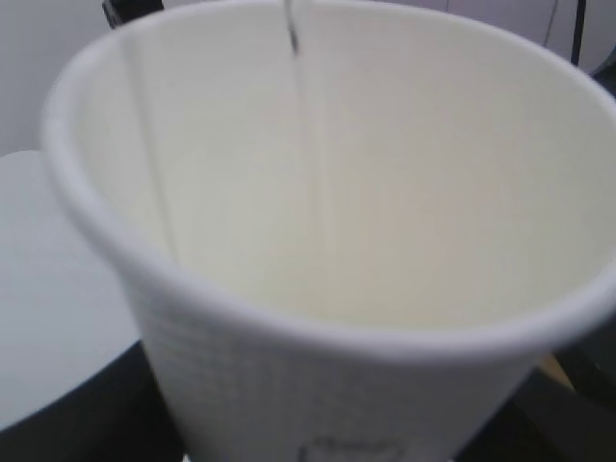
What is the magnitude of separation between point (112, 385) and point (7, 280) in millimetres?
428

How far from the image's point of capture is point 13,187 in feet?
1.794

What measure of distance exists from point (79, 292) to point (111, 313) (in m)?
0.043

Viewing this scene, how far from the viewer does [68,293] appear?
1.360 ft

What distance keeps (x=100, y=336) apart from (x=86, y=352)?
0.055 ft

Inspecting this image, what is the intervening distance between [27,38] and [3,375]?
1.268 feet

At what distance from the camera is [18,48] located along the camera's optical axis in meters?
0.546

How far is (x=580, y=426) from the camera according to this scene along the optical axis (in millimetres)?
63

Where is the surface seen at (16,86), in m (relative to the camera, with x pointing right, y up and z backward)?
(-0.343, 0.152, -0.563)

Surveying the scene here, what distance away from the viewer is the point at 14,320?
0.386m

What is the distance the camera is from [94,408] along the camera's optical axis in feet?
0.215

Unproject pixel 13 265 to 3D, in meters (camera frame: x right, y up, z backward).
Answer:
(-0.271, -0.046, -0.441)

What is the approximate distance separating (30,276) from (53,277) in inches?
0.83

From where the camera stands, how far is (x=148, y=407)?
7.3 centimetres

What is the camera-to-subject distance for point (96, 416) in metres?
0.064

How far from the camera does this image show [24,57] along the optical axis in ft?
1.809

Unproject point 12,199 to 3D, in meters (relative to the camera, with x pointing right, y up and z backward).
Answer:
(-0.327, 0.017, -0.528)
